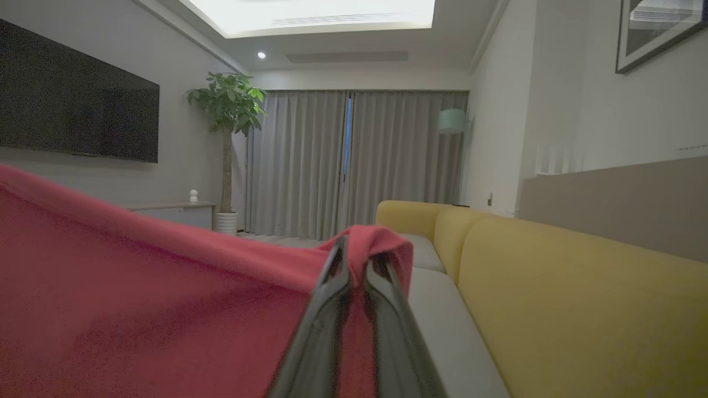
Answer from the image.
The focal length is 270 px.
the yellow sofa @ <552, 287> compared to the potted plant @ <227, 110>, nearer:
the yellow sofa
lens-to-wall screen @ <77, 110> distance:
1.79 metres
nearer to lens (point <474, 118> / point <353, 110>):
point <474, 118>
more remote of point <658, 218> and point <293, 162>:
point <293, 162>
